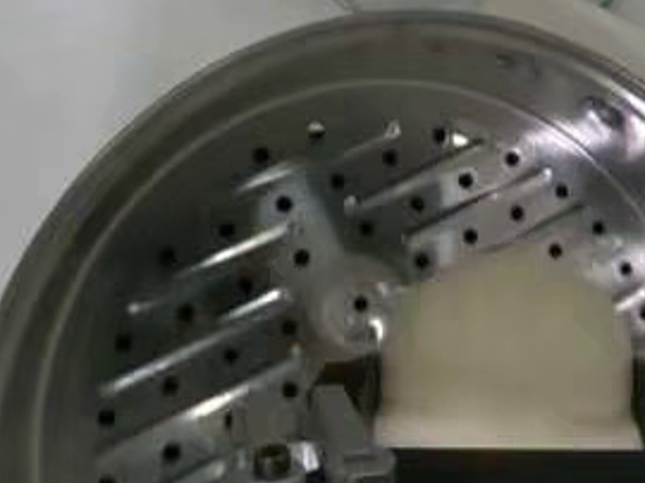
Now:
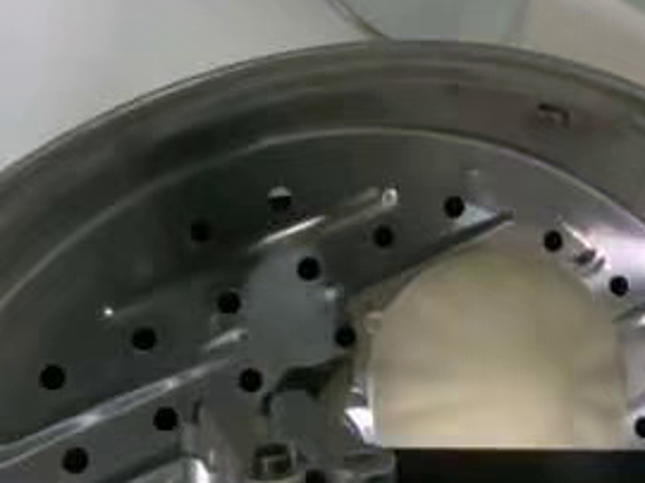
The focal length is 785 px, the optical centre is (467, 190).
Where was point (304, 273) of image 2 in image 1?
[335, 184]
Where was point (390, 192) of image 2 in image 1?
[393, 125]
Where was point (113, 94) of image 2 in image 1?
[164, 73]
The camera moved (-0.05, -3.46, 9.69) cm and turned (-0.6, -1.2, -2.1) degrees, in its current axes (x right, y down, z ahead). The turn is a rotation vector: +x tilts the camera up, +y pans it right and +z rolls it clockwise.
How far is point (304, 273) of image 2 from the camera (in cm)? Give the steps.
Same point in image 1: (335, 184)
Lens distortion: small
Without the rotation = (335, 184) rotated by (0.6, 1.2, 2.1) degrees = (352, 171)
Disparity in y = 171 - 273 = -102 px
Pixels from centre = 171 - 190 = -19 px
Depth = (focal length * move down - pixels from centre * move ahead) / disparity = (785 * (-3.46) - (-19) * 9.69) / (-102) = (-2716.1 - (-184.11)) / (-102) = -2531.99 / (-102) = 24.8 cm
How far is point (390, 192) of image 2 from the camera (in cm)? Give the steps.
Same point in image 1: (393, 125)
Lens distortion: small
Without the rotation = (393, 125) rotated by (0.6, 1.2, 2.1) degrees = (412, 114)
Disparity in y = 114 - 192 = -78 px
Pixels from centre = 114 - 190 = -76 px
Depth = (focal length * move down - pixels from centre * move ahead) / disparity = (785 * (-3.46) - (-76) * 9.69) / (-78) = (-2716.1 - (-736.44)) / (-78) = -1979.66 / (-78) = 25.4 cm
